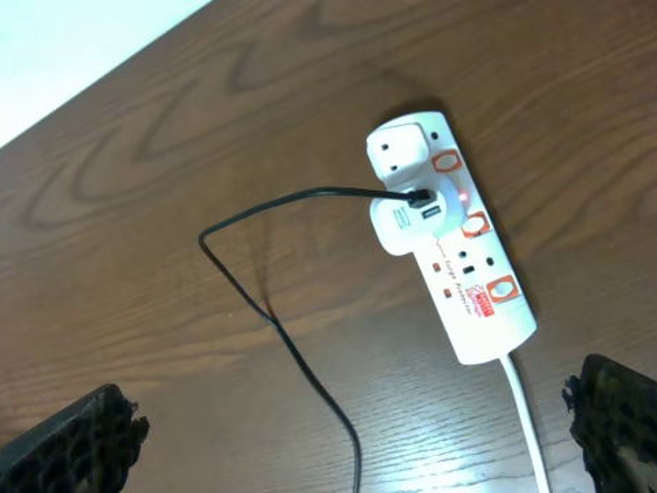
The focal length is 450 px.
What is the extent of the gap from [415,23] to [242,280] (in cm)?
28.6

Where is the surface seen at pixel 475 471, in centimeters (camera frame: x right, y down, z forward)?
(12.5, 19.1, 37.3)

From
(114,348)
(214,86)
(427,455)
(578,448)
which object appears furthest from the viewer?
(114,348)

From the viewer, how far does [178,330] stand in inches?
18.80

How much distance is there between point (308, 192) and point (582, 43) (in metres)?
0.251

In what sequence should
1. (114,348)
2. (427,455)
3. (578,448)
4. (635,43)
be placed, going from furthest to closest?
(114,348)
(427,455)
(578,448)
(635,43)

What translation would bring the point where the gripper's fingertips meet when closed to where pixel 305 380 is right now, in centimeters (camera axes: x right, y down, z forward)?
(-2.3, 9.3, 33.1)

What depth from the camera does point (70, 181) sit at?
1.731ft

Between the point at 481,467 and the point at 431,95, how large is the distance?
31.9cm

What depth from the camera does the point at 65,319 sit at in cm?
53.7

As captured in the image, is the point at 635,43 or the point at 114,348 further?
the point at 114,348

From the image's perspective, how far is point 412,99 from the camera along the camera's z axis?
1.257 feet

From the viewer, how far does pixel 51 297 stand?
543mm

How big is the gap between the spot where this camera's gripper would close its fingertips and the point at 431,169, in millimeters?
286

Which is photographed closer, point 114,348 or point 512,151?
point 512,151

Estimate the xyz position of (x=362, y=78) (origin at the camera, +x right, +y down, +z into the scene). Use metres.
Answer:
(0.031, -0.151, 0.399)

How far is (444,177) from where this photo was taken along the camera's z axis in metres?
0.327

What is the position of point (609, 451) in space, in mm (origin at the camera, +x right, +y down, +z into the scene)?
(53, 39, 82)

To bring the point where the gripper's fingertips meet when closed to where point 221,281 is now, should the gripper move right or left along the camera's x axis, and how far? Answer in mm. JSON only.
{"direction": "left", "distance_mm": 111}

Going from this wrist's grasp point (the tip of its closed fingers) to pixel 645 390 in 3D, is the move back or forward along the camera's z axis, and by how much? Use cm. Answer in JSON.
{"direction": "back", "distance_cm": 2.0}

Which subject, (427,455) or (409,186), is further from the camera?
(427,455)

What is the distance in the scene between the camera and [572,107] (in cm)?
33.9

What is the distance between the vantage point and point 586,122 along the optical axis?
1.101 ft

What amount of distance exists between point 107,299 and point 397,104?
1.261 feet

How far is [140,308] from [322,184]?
25.3 cm

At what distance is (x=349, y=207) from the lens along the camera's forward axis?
406 mm

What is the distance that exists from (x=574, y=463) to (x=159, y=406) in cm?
40.6
